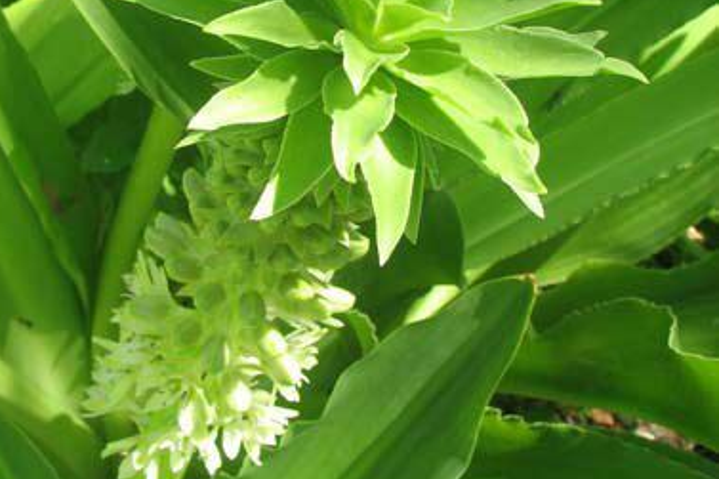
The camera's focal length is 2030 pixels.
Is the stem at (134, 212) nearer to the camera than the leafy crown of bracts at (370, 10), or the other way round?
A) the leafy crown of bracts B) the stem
A

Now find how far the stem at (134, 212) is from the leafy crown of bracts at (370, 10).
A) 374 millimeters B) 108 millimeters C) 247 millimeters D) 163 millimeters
C

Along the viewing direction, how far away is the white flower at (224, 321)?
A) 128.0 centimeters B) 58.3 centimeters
B

